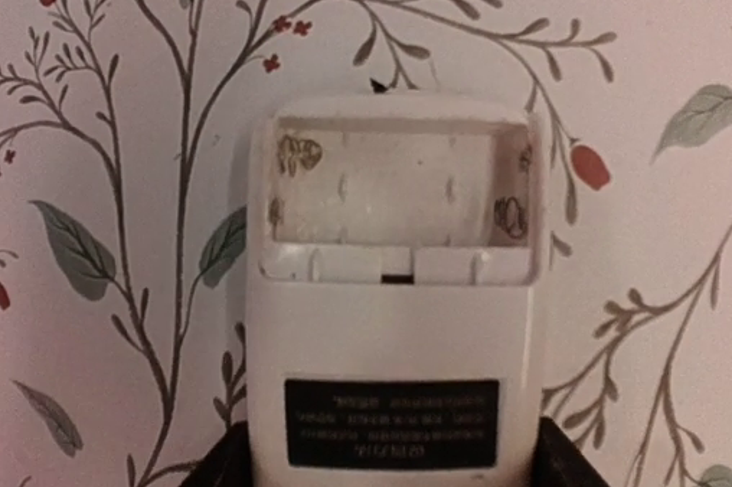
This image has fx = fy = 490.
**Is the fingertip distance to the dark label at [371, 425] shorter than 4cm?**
Yes

